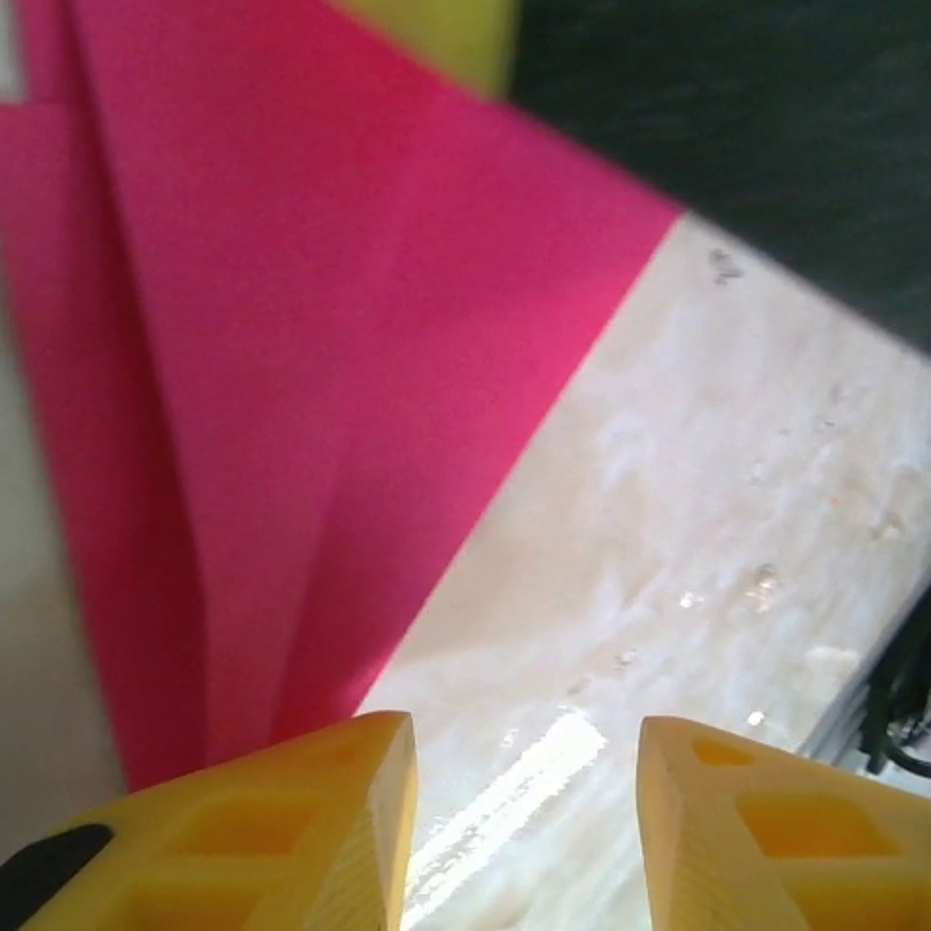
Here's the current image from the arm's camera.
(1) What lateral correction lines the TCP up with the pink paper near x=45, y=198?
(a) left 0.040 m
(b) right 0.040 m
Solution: (a) left 0.040 m
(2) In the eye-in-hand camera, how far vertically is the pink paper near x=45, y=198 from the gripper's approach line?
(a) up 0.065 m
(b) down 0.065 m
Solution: (a) up 0.065 m
